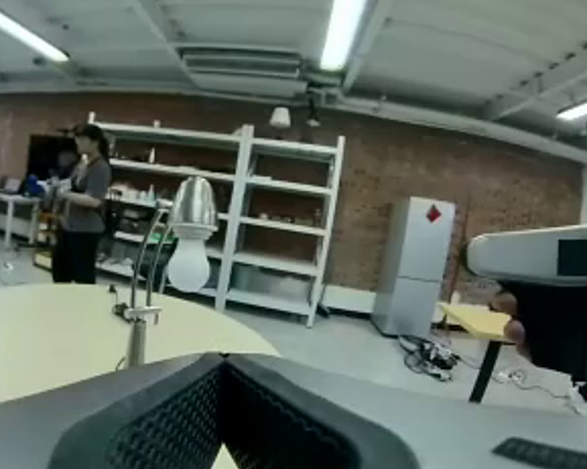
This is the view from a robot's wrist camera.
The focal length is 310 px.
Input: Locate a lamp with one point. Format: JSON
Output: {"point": [179, 222]}
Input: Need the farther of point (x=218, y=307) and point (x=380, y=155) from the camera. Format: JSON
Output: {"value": "point (x=380, y=155)"}
